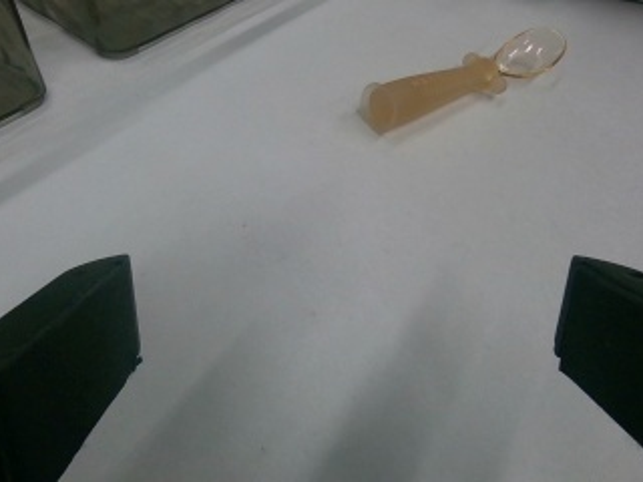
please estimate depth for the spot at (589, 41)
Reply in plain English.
The spot at (589, 41) has a depth from the camera of 28.1 cm.
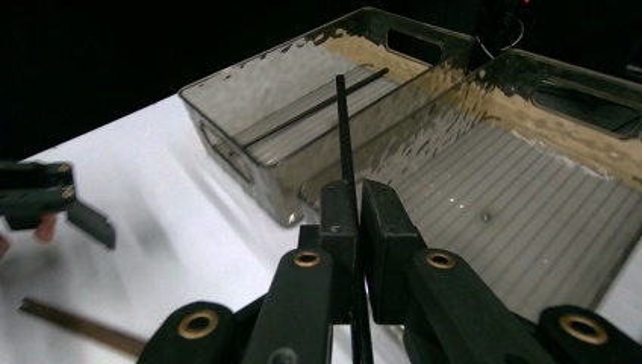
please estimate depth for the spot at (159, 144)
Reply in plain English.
The spot at (159, 144) has a depth from the camera of 38.2 cm.
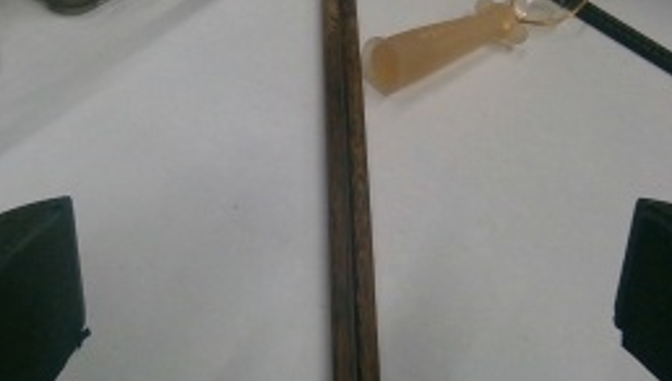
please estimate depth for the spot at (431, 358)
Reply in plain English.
The spot at (431, 358) has a depth from the camera of 14.8 cm.
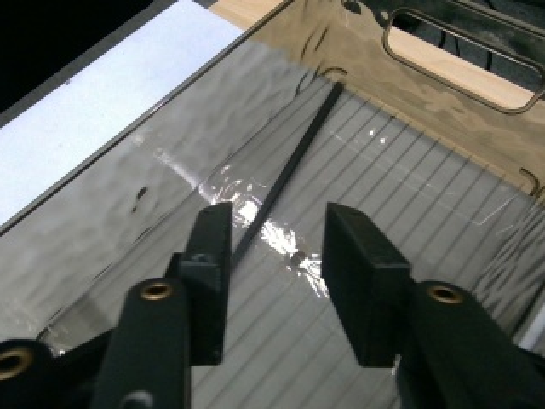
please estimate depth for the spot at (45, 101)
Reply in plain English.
The spot at (45, 101) has a depth from the camera of 25.9 cm.
